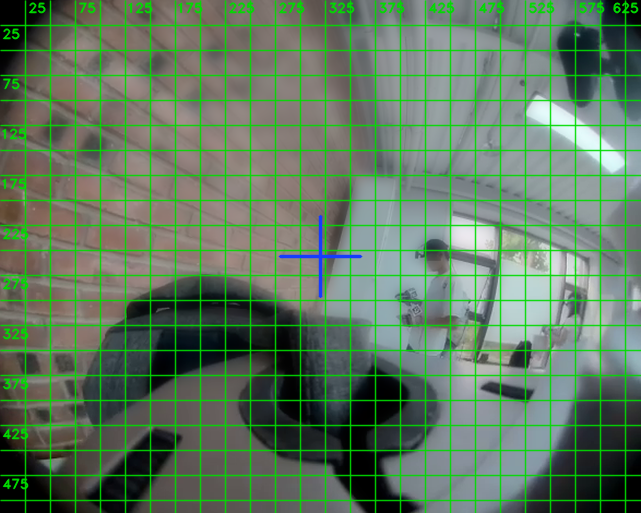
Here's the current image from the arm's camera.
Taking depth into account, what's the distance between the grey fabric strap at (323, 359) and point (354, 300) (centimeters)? about 91.3 cm
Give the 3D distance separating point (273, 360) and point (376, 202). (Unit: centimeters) about 104.8 cm
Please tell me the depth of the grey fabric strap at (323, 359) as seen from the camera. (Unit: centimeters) about 6.7 cm
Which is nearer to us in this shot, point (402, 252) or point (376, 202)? point (376, 202)
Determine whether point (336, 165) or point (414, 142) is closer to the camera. point (336, 165)
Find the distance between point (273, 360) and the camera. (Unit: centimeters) about 7.5 cm
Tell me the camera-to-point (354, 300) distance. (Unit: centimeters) about 93.3 cm
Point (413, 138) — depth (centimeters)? about 111.3 cm
